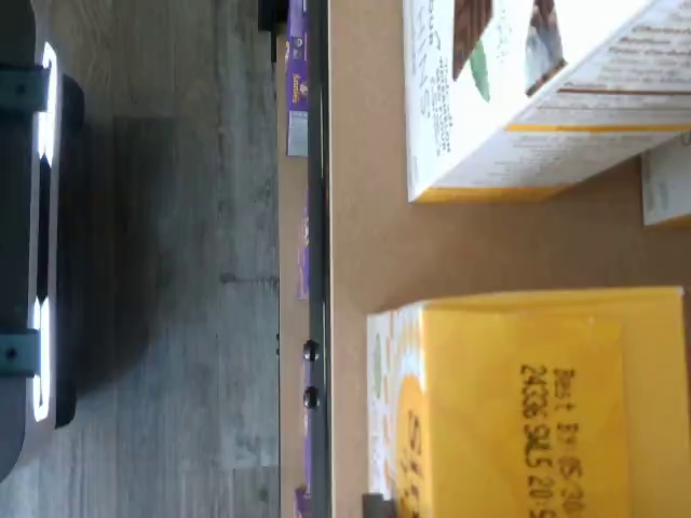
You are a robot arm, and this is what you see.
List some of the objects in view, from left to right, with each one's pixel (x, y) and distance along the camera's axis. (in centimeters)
purple box: [296, 80], 71.4 cm
white cardboard box: [506, 99], 14.5 cm

